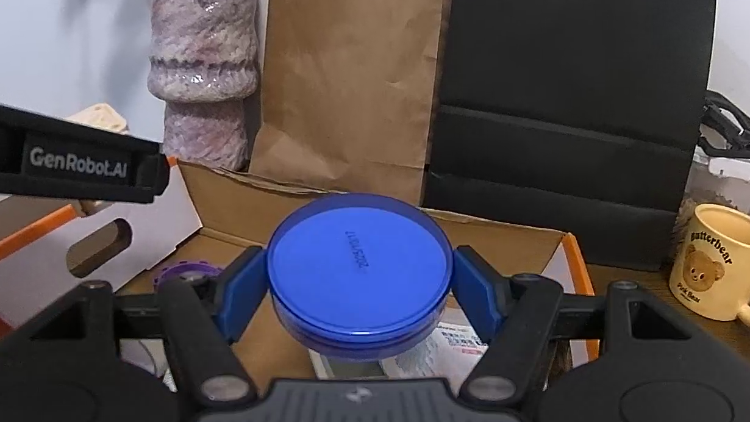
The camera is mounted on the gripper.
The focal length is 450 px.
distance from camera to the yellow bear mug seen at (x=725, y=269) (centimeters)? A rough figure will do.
Close to 28 centimeters.
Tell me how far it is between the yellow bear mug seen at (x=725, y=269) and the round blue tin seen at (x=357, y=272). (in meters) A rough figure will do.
About 0.35 meters.
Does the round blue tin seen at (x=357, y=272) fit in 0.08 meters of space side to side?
Yes.
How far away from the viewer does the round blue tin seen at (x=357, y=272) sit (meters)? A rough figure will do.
0.14 meters or so.
